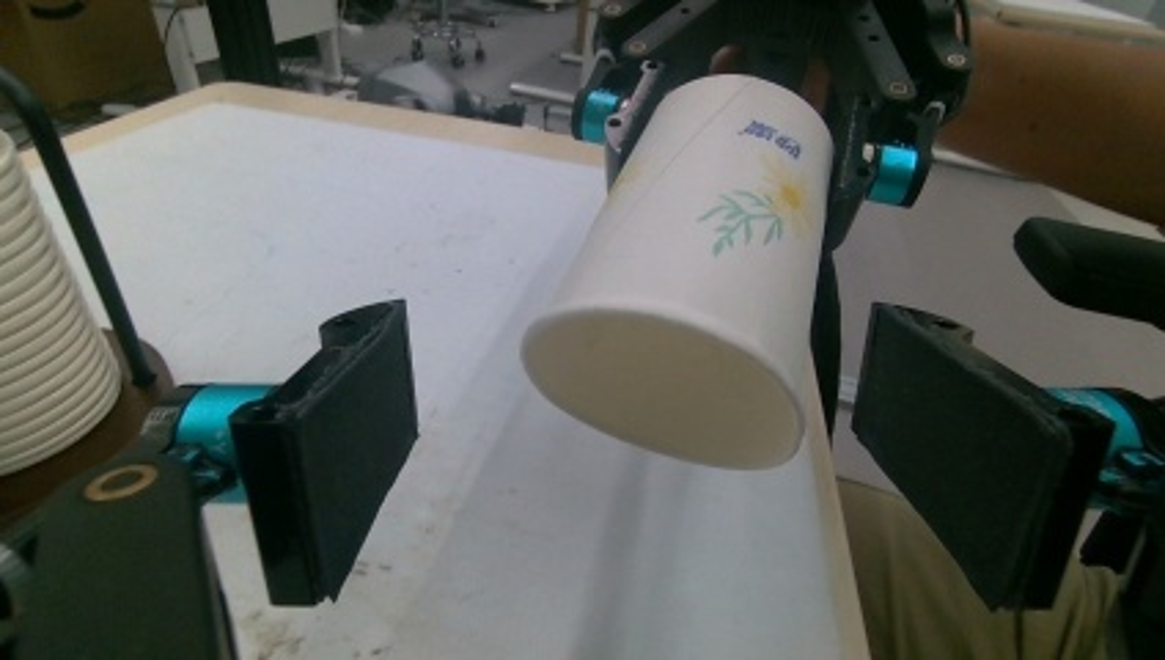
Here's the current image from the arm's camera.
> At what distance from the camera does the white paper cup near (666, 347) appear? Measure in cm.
About 11.0 cm.
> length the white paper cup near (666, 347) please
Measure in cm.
About 9.0 cm.
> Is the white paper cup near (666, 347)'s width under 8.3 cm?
Yes.
